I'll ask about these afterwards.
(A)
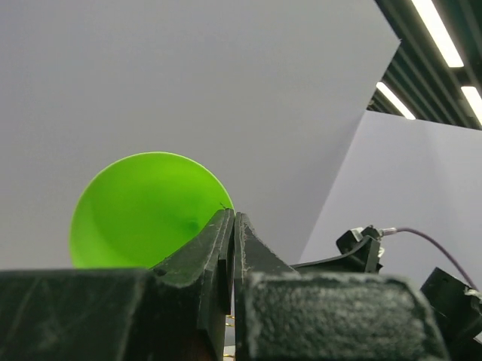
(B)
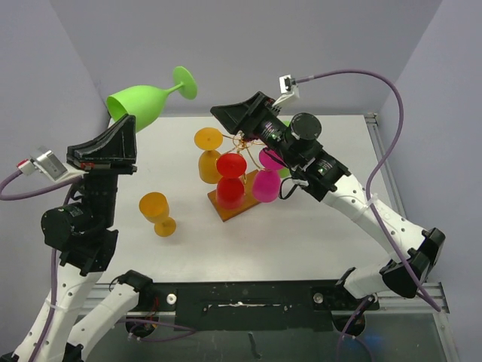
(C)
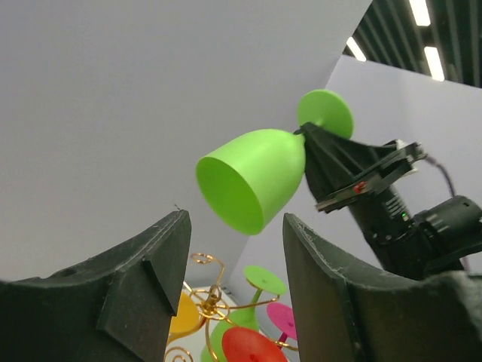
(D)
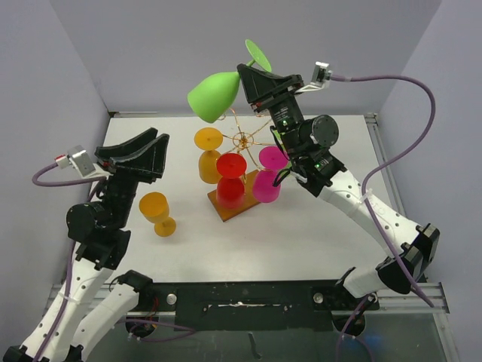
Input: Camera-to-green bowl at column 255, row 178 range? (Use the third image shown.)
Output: 224 mm
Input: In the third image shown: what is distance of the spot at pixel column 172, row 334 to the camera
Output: 258 mm
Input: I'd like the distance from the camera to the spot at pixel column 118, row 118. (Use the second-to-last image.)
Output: 614 mm
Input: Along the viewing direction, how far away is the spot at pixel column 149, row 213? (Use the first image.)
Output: 164 mm
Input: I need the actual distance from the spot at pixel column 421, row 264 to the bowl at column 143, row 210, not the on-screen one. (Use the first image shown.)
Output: 887 mm
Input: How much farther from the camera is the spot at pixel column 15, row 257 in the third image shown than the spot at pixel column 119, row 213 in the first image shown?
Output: 455 mm
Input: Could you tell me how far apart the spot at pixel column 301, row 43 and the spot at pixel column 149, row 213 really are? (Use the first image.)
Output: 762 mm
